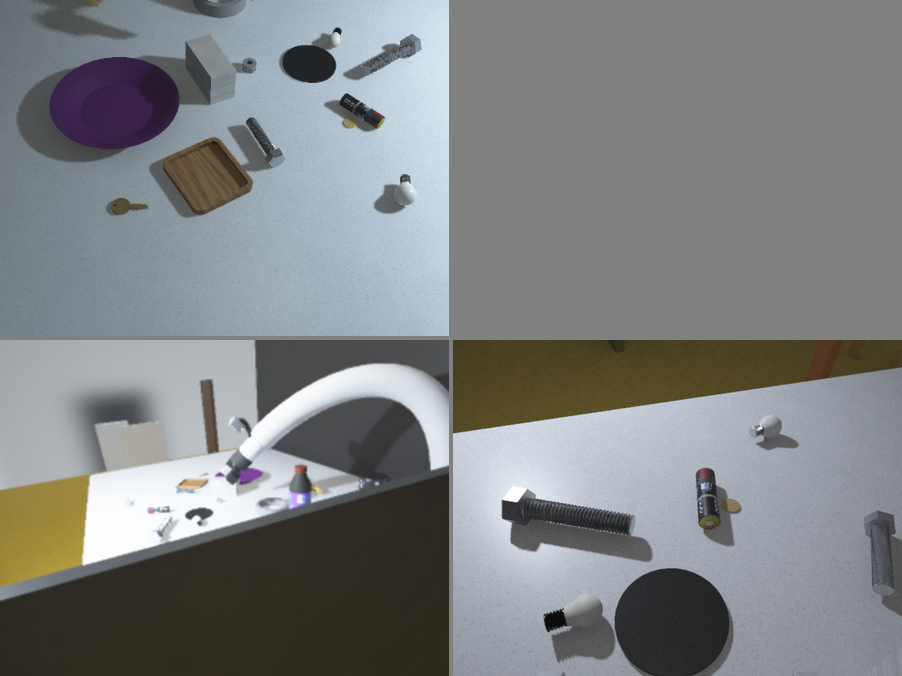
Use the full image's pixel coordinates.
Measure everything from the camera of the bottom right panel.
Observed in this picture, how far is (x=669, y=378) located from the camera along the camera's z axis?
256.2cm

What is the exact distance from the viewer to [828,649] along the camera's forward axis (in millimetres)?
248

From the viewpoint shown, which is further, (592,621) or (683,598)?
(683,598)

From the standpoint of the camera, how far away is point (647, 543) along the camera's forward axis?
308 millimetres

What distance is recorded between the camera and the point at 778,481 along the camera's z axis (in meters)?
0.381

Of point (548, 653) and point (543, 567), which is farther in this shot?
point (543, 567)

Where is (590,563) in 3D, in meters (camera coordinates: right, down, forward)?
(-0.075, 0.048, 0.289)

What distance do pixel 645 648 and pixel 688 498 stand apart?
6.47 inches

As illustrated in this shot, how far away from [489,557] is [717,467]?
0.824ft

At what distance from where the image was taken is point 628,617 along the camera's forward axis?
0.253 m

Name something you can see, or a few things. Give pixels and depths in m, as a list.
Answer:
- coaster [672, 622]: 0.252 m
- bolt [530, 508]: 0.301 m
- coin [730, 505]: 0.346 m
- battery [707, 499]: 0.324 m
- bulb [575, 613]: 0.236 m

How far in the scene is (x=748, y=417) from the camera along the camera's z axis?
47.7cm

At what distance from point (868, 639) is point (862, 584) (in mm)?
51

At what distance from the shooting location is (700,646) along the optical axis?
0.790 feet

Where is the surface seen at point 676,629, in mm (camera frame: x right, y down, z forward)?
(-1, 90, 248)

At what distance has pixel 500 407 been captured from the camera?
2.128m

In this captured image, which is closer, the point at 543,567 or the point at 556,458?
the point at 543,567

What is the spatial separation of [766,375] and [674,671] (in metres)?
2.830
